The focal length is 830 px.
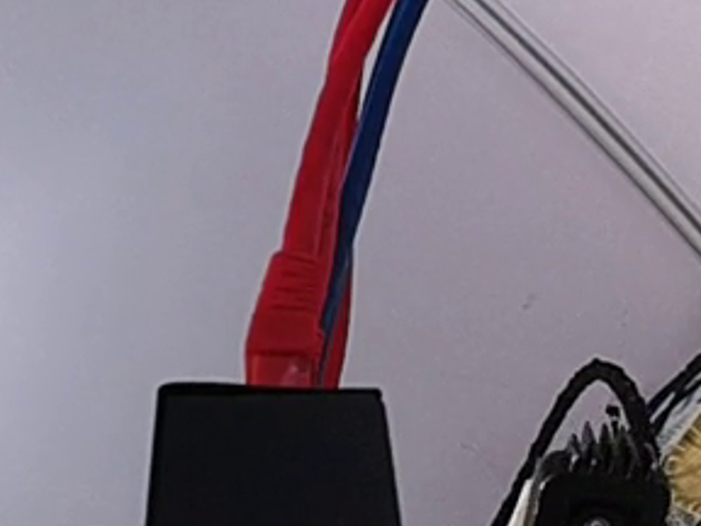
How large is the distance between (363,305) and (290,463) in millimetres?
771

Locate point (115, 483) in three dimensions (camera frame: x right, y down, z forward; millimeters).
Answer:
(-241, 229, 814)

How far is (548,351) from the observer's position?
875 millimetres

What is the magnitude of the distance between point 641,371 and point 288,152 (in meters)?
0.455

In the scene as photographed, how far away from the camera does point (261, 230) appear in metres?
0.846

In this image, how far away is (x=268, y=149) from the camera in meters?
0.851

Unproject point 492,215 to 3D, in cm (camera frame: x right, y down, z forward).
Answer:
(15.2, -5.0, 87.7)

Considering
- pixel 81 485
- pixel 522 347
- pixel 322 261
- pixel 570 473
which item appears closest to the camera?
pixel 322 261

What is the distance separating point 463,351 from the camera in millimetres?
865

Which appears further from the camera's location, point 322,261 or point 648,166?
point 648,166

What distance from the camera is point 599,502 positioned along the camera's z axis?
200 mm

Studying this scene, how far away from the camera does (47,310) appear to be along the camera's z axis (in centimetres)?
81.4

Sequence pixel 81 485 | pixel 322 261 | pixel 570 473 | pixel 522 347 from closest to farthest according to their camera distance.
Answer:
pixel 322 261, pixel 570 473, pixel 81 485, pixel 522 347

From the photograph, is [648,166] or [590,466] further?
[648,166]

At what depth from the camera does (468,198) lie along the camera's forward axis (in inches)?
34.43

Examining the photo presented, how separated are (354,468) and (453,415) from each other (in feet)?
2.608

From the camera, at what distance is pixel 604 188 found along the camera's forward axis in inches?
35.16

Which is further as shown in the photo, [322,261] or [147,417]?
[147,417]

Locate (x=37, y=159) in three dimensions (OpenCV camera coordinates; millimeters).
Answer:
(-325, -110, 818)

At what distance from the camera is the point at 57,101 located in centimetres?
82.3

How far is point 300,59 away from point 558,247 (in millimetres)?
341

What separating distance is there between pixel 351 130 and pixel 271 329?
3.1 centimetres
